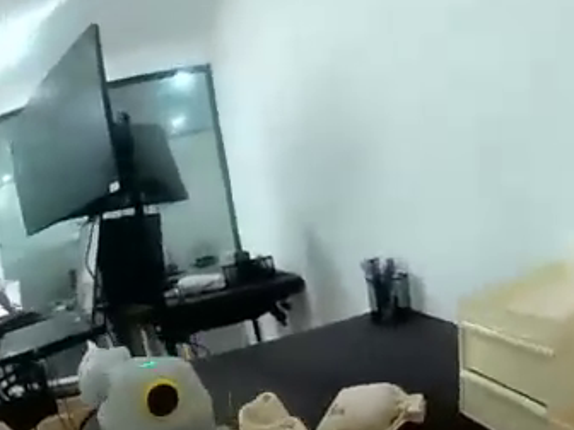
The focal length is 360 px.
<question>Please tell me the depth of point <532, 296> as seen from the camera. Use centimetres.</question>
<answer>About 31 cm</answer>
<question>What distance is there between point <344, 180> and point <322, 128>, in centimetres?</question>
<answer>About 19 cm</answer>
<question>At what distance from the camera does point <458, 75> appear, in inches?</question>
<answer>About 21 in</answer>
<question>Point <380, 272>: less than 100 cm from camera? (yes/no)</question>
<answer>Yes</answer>
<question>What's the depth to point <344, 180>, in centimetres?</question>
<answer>About 101 cm</answer>
